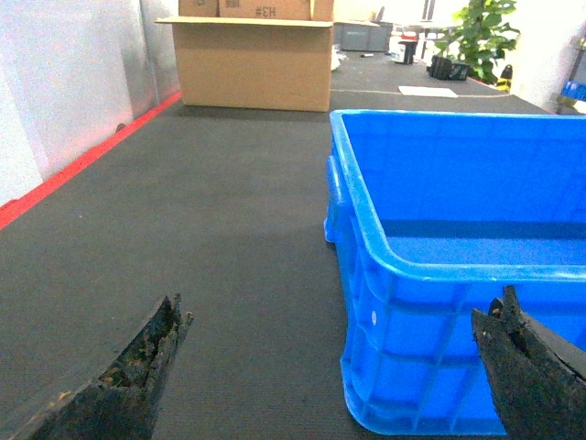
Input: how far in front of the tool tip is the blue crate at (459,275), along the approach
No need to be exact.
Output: 3 in
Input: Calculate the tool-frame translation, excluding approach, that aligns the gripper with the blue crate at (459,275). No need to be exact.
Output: right by 3 in / down by 2 in
